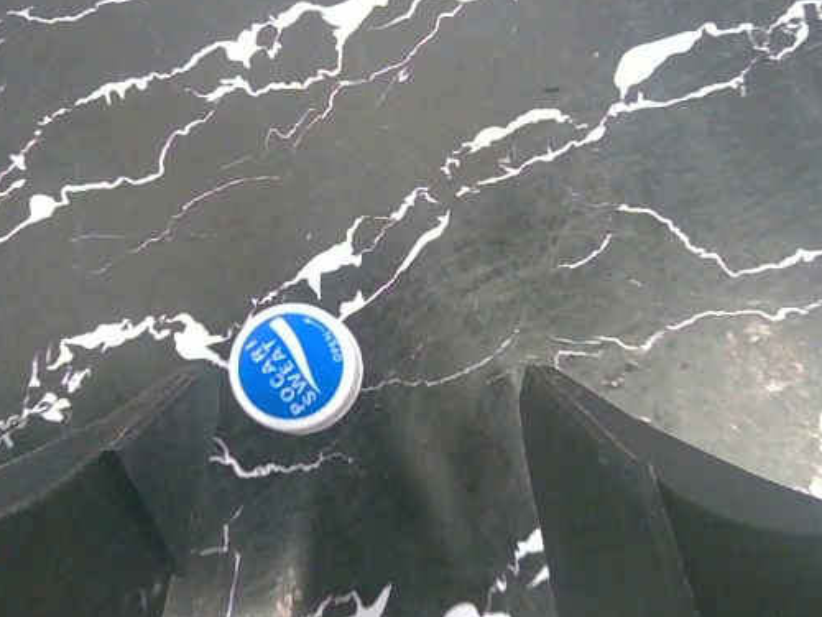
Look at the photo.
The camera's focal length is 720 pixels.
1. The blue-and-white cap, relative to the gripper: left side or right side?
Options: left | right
left
